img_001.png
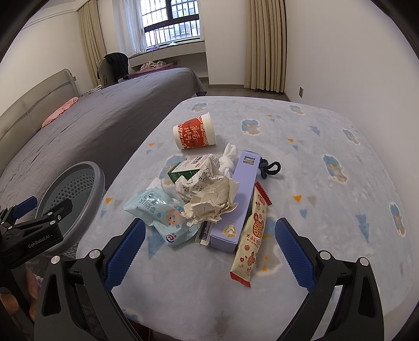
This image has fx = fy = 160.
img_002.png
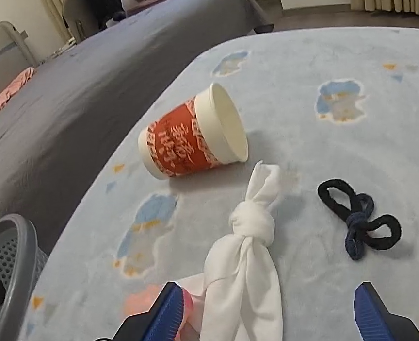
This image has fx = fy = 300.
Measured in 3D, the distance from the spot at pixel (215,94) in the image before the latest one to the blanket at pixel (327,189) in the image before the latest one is 77.3 in.
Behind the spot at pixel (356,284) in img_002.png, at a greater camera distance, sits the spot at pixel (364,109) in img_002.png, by 4.3 in.
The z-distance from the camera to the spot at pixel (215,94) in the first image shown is 73.3 in.
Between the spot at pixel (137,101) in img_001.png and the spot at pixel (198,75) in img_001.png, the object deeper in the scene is the spot at pixel (198,75) in img_001.png.
